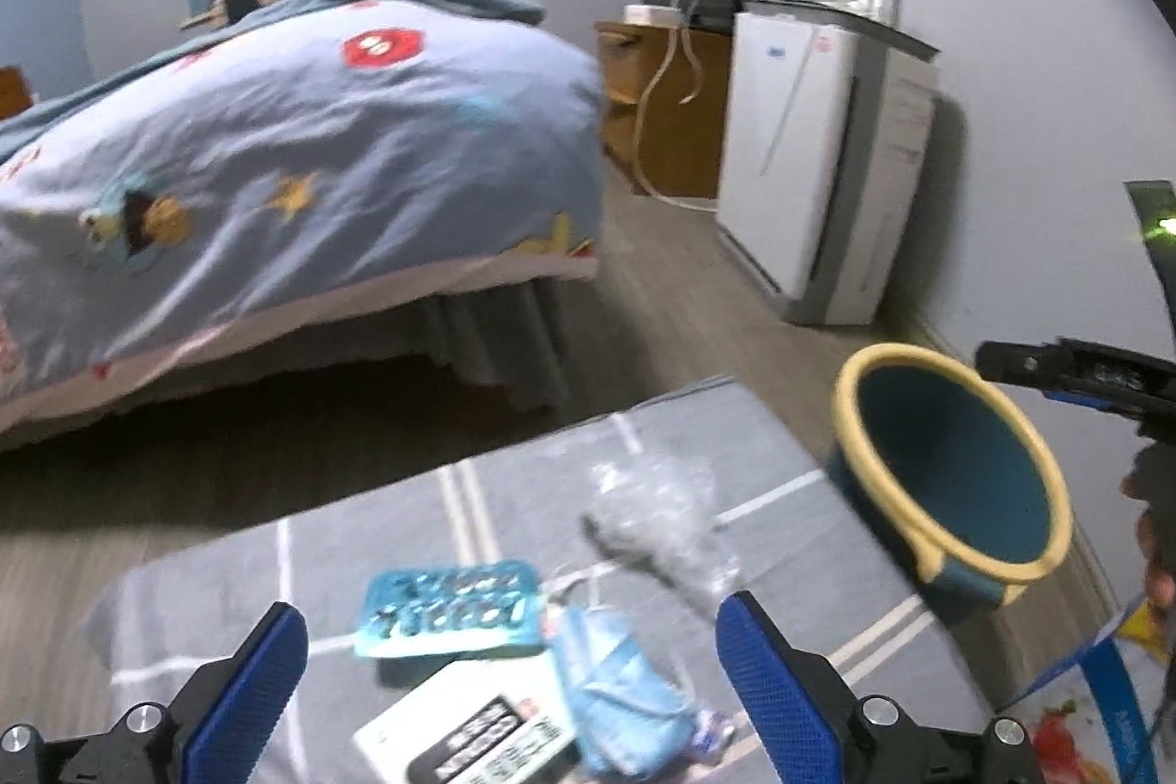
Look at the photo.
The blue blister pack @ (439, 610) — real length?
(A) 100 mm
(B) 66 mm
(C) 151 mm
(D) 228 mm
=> A
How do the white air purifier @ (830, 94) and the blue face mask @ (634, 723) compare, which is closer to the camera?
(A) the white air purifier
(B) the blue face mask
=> B
